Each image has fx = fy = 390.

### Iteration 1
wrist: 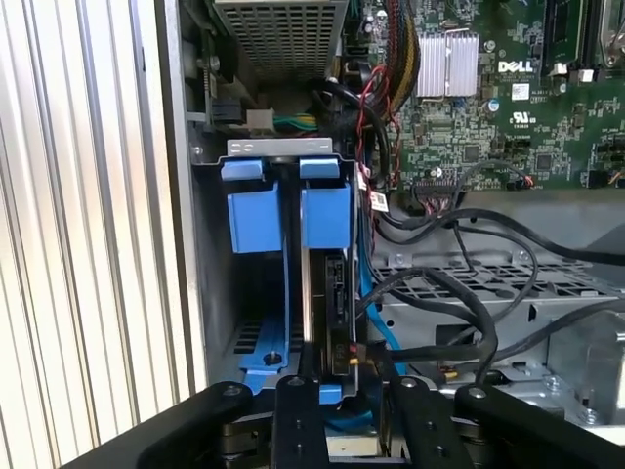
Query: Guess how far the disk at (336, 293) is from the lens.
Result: Roughly 178 mm from the viewpoint.

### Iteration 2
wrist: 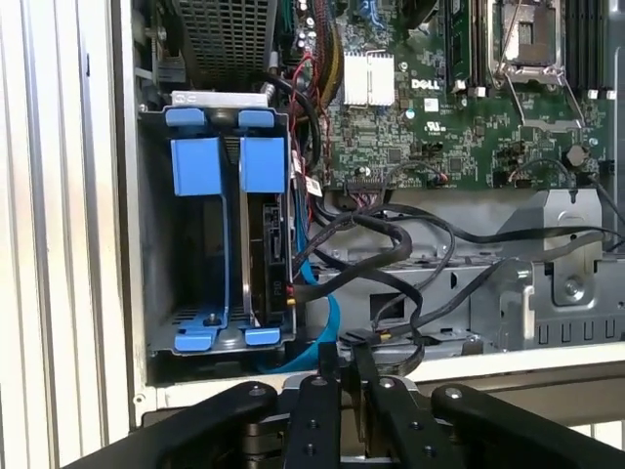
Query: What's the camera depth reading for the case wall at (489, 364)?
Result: Approximately 196 mm.
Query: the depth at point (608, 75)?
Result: About 368 mm from the camera.
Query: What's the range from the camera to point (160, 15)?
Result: Looks like 197 mm.

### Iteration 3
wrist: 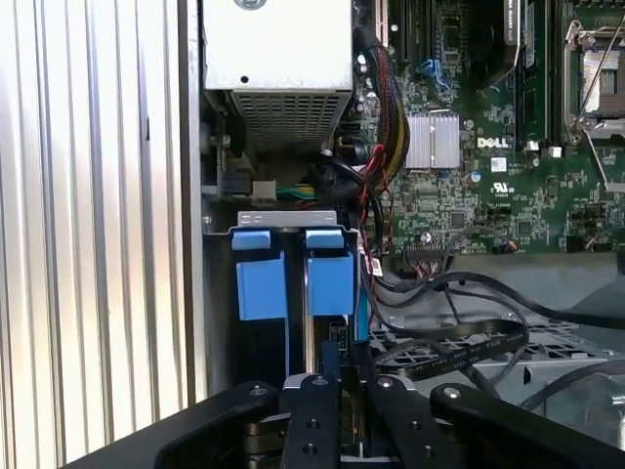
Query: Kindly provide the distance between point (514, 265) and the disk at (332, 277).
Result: approx 234 mm
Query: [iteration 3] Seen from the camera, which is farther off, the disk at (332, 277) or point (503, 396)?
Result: Point (503, 396) is the more distant one.
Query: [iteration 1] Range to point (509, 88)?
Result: Approximately 291 mm.
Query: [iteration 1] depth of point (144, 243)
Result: It's 323 mm away.
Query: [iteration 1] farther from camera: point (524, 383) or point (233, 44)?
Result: point (524, 383)
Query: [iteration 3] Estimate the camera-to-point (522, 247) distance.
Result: Close to 325 mm.
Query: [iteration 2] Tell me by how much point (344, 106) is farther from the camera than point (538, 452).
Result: By about 250 mm.
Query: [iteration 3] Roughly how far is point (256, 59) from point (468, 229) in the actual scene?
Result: Approximately 223 mm.
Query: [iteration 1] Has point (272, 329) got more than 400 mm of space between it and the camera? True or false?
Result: false
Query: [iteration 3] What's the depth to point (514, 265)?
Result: It's about 336 mm away.
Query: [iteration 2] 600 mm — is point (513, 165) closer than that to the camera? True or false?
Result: true
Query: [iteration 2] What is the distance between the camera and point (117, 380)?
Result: The depth is 317 mm.
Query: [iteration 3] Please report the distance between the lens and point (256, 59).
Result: 160 mm.
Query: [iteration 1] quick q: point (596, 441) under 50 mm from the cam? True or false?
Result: false
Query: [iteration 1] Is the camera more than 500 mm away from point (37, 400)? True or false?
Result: false
